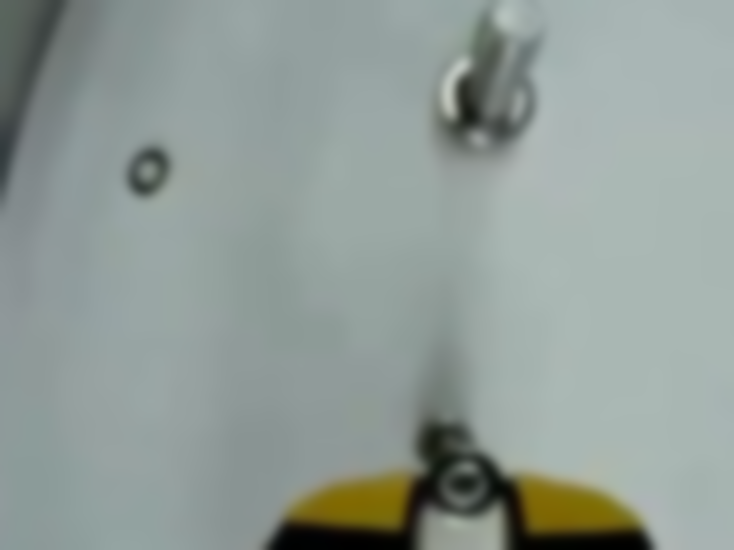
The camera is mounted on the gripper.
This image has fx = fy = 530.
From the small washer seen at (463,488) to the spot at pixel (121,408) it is 14.0 cm.
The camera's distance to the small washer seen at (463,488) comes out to 12.3 cm.
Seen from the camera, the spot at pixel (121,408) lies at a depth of 19.3 cm.
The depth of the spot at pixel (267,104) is 20.7 cm.
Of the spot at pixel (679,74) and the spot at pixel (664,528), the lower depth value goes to the spot at pixel (664,528).
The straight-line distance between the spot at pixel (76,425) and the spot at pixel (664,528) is 24.1 cm.
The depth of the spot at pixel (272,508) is 18.4 cm.
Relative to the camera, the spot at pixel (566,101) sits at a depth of 19.8 cm.
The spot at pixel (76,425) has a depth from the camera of 19.4 cm.
